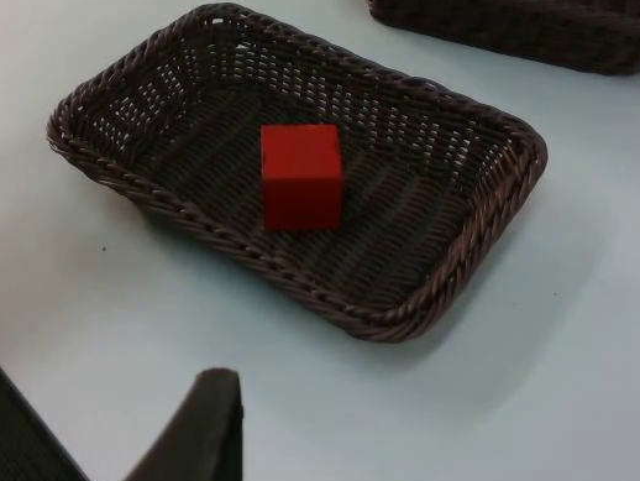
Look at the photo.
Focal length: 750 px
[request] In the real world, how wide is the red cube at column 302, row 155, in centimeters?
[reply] 4.9 cm
